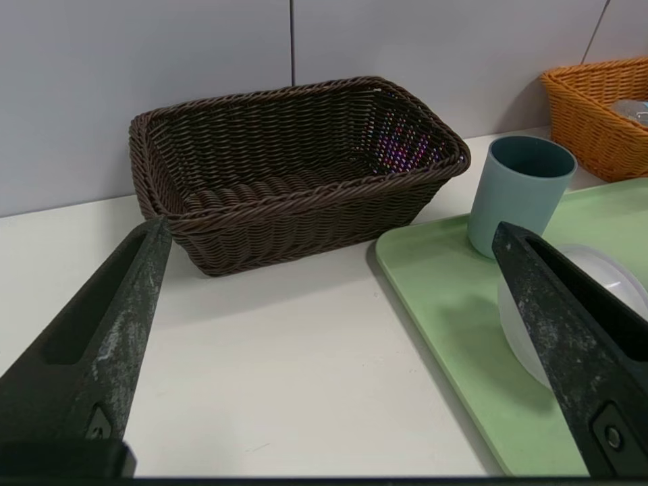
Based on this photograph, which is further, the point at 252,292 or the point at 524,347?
the point at 252,292

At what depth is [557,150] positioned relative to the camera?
396mm

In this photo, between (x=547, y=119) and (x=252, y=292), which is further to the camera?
(x=547, y=119)

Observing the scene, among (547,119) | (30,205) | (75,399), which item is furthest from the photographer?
(547,119)

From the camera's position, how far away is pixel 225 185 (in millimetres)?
509

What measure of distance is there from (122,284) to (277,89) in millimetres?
433

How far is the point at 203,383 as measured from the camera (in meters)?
0.332

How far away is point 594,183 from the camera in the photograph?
0.547 meters

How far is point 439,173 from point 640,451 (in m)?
0.320

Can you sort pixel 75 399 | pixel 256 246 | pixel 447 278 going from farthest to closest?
pixel 447 278 > pixel 256 246 > pixel 75 399

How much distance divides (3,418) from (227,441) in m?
0.263

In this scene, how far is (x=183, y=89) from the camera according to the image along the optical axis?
45.1 centimetres

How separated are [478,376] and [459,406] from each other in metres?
0.029

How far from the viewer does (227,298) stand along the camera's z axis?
0.397m

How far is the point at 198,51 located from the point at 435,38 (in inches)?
10.60

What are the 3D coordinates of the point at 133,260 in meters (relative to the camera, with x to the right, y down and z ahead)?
(-0.044, 0.004, 0.099)

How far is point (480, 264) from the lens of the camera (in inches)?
17.01

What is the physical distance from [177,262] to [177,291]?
0.127 ft

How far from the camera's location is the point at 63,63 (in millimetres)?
397

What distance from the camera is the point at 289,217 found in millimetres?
356

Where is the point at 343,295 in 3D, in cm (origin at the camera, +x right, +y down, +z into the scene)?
(1.8, 4.8, 40.3)

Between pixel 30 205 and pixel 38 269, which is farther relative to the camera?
pixel 30 205

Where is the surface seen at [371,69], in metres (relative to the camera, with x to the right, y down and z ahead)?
(0.054, -0.201, 0.508)
